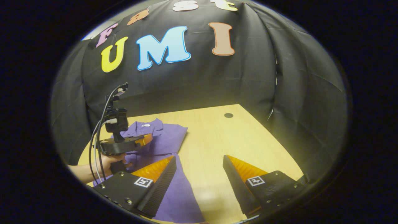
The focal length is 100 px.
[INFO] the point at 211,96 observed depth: 25 in
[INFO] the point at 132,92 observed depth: 22 in
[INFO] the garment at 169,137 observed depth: 16 in
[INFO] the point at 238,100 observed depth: 27 in
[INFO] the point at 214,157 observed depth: 12 in
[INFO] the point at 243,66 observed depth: 21 in
